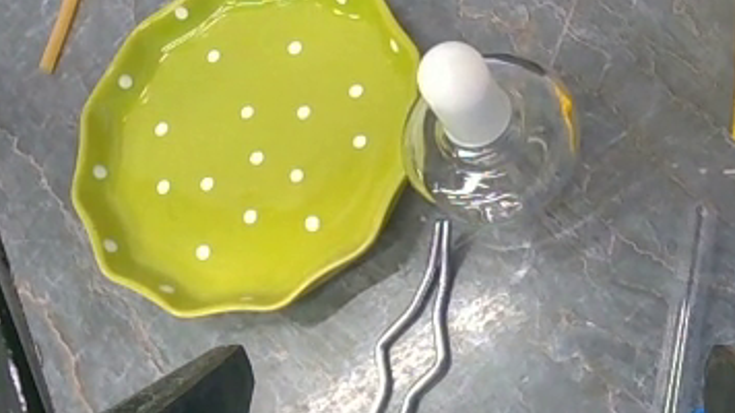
If this photo were rotated 90 degrees counterclockwise, would the white-capped flask at (x=486, y=126) be below or above the loose thin tube at (x=676, y=374)? below
If the arm picks up objects in order from the left of the image to the right, which does it grab first, the white-capped flask at (x=486, y=126) or the loose thin tube at (x=676, y=374)? the white-capped flask
